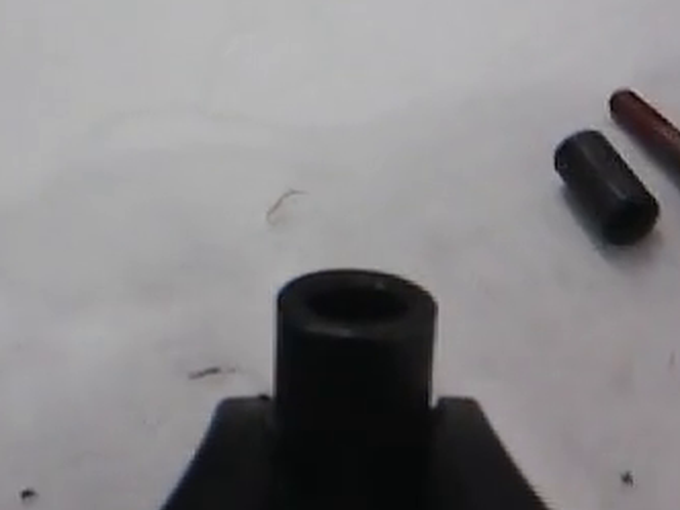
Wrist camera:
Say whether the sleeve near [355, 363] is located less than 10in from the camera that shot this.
Yep.

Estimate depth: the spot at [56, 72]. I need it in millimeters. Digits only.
431

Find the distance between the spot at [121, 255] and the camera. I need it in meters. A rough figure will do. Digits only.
0.34

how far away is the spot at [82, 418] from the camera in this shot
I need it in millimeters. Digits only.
288

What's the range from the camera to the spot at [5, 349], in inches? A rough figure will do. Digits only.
12

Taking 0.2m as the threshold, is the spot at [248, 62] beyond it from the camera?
Yep.

